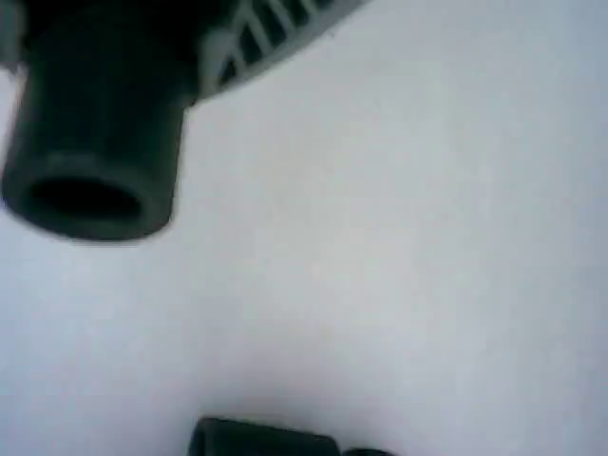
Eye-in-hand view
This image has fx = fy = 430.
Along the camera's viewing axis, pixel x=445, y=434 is 20 centimeters out.
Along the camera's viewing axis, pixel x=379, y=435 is 21 centimeters out.
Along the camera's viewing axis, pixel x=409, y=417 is 21 centimeters out.
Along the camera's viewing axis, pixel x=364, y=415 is 21 centimeters out.
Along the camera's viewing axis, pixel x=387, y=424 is 21 centimeters out.
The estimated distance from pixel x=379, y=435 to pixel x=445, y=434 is 3 centimeters.
